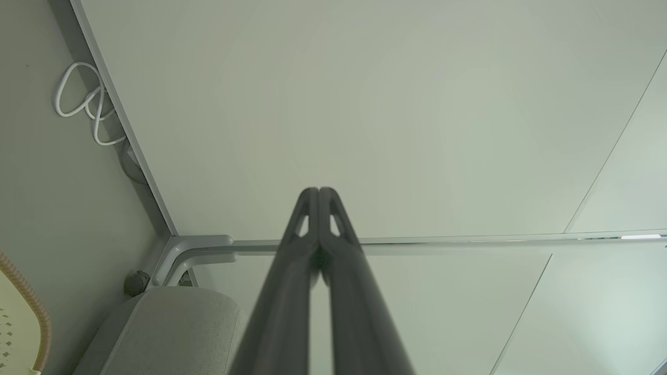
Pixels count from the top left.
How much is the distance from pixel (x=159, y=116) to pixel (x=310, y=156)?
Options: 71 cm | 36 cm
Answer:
36 cm
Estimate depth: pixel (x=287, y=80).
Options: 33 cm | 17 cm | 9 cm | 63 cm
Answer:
63 cm
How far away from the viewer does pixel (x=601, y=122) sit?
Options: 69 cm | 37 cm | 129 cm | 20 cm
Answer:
69 cm
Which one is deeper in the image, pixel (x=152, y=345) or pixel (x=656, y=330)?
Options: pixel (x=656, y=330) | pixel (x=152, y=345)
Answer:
pixel (x=656, y=330)
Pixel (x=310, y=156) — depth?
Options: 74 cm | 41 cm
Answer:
74 cm
